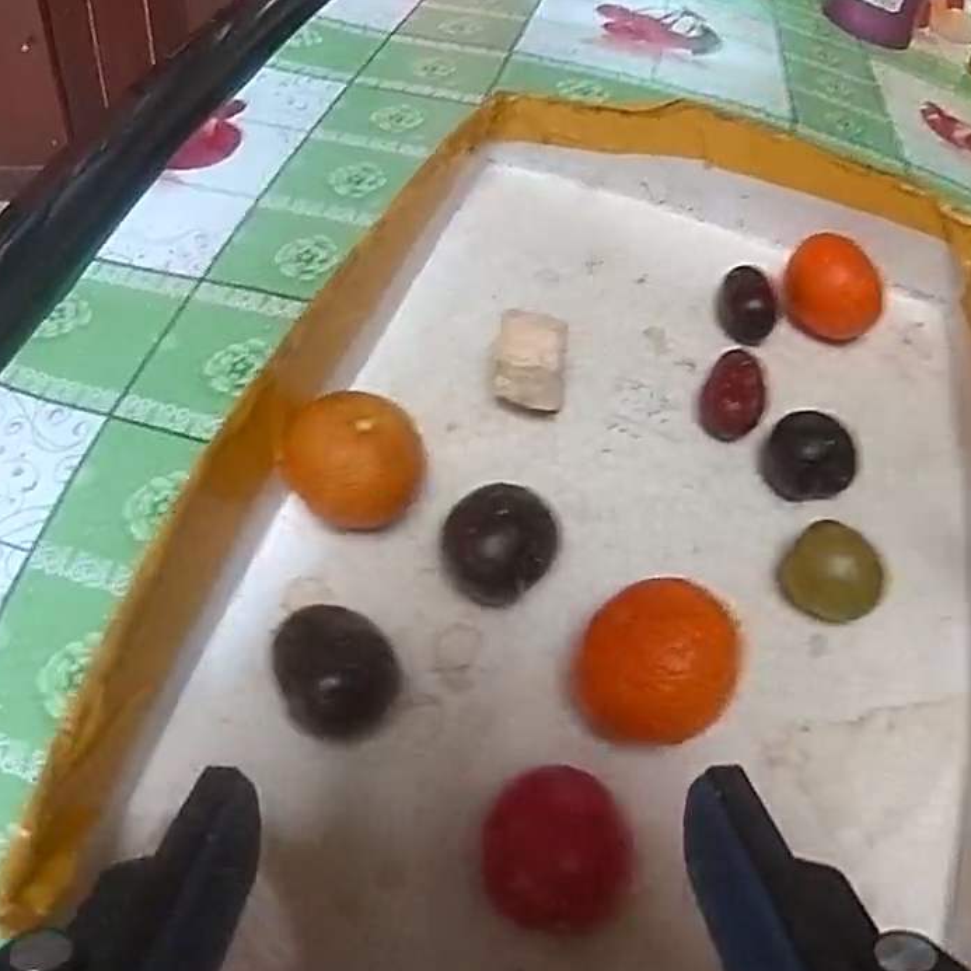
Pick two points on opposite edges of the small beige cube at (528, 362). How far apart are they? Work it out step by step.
True size ~ 2.5 cm
Opposite edges: (526, 409), (531, 311)
Apparent size = sqrt((531 - 526)**2 + (409 - 311)**2) = 98 px
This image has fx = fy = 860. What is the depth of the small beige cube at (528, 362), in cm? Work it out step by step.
Depth = focal length * true size / apparent size = 860 * 2.5 / 98 = 21.9 cm
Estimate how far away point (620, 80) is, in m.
0.347
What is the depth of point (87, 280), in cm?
24.7
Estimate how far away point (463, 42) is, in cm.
35.6
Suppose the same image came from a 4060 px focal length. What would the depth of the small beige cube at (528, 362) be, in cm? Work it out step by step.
Depth = focal length * true size / apparent size = 4060 * 2.5 / 98 = 103.6 cm
